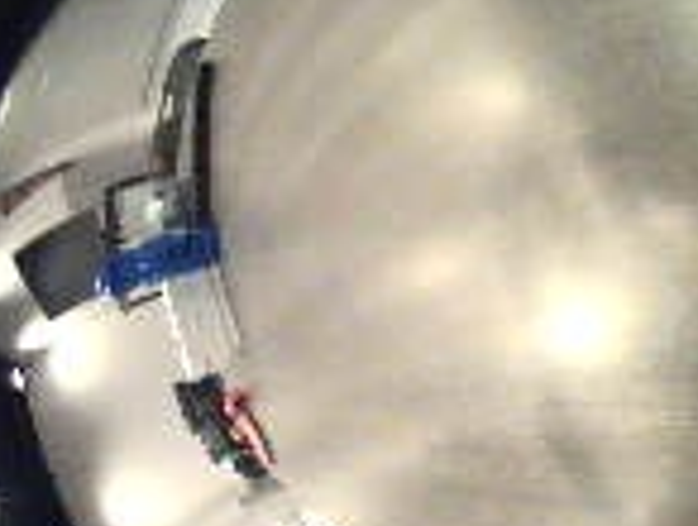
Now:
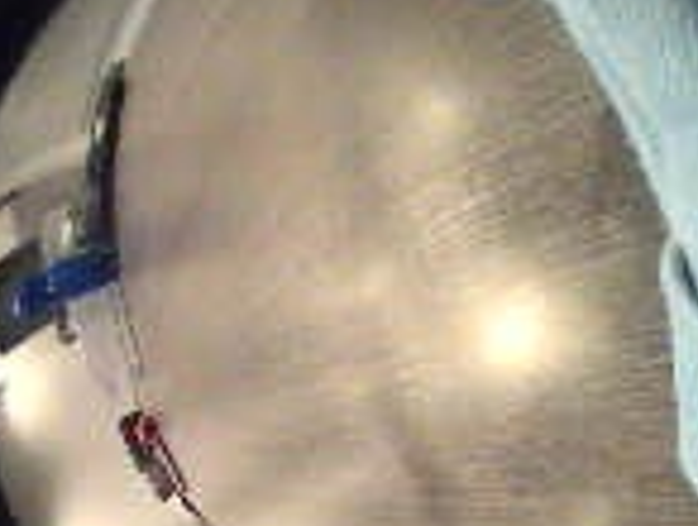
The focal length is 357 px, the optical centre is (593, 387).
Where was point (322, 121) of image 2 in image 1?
[649, 240]
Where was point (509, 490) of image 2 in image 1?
out of view
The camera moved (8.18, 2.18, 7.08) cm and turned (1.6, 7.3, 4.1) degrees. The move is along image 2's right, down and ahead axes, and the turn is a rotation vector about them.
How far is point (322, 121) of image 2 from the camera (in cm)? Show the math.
Same point in image 1: (649, 240)
Lens distortion: too large to triangulate
Estimated depth ≈ 7.4 cm
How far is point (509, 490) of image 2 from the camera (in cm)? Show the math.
Same point in image 1: out of view, so can't triangulate
Estimated depth ≈ 10.6 cm
